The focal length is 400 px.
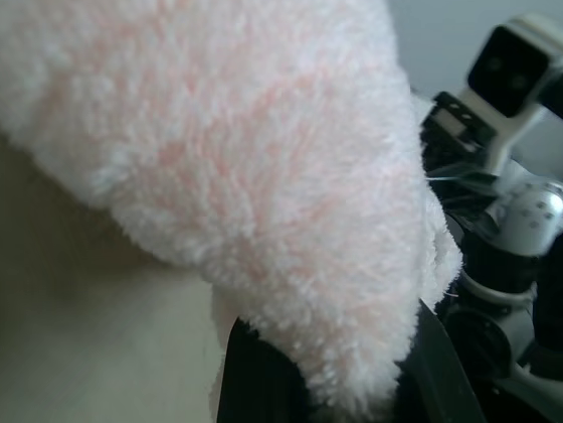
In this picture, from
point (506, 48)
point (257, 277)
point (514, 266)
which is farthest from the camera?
point (514, 266)

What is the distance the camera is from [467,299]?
339 millimetres

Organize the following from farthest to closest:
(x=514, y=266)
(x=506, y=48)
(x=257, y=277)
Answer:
(x=514, y=266), (x=506, y=48), (x=257, y=277)

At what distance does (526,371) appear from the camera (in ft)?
1.13

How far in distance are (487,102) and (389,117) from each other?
8.18 inches

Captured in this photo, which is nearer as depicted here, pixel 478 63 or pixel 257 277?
pixel 257 277

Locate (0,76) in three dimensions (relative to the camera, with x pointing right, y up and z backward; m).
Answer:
(-0.049, 0.024, -0.068)

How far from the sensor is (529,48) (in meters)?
0.20

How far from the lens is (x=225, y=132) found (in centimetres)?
5.5

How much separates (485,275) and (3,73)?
0.35 m

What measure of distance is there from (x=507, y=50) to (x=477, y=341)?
0.797 feet

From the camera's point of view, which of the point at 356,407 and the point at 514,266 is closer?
the point at 356,407

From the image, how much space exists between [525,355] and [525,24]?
0.28m

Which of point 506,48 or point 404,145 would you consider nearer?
point 404,145

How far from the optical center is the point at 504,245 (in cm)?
30.9

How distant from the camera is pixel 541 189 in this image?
288mm

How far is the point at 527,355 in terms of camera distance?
1.146 feet

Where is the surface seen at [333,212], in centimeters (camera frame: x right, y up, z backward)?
(0.7, 0.0, -5.6)

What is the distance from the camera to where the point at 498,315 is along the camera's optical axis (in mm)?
334

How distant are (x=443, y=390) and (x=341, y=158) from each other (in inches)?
1.45

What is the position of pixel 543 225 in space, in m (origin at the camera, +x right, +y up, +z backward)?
(0.196, -0.010, -0.293)

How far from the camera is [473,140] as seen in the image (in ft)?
0.78

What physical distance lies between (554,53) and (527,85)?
0.063ft
